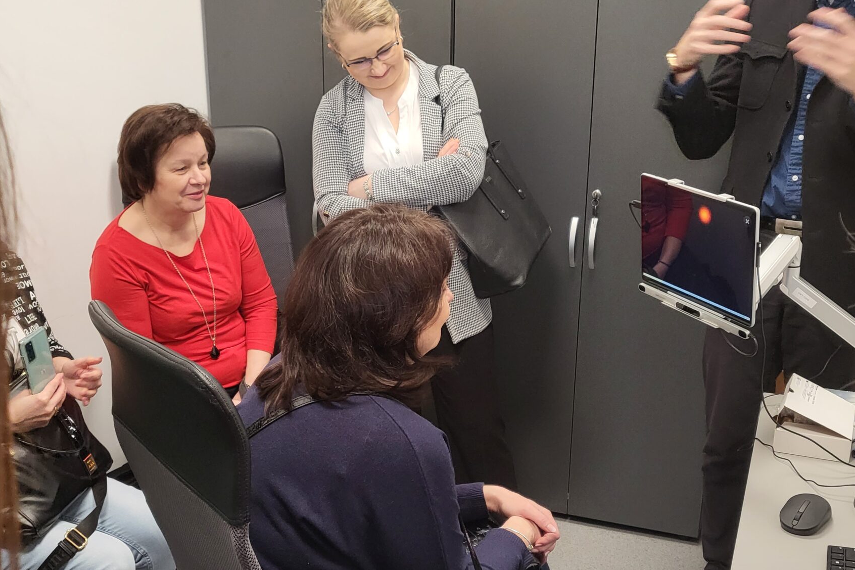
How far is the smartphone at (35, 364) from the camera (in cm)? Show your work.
Edge pixels: (30, 332), (43, 389)
Actual size across the view ≈ 11.0 cm
Apparent size = √((43 - 30)² + (389 - 332)²) = 58 px
Focal length ≈ 970 px
Distance from the camera = focal length · actual size / apparent size = 970 · 11.0 / 58 = 184.0 cm
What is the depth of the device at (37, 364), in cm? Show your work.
Edge pixels: (31, 331), (43, 389)
Actual size across the view ≈ 11.0 cm
Apparent size = √((43 - 31)² + (389 - 331)²) = 59 px
Distance from the camera = focal length · actual size / apparent size = 970 · 11.0 / 59 = 180.8 cm
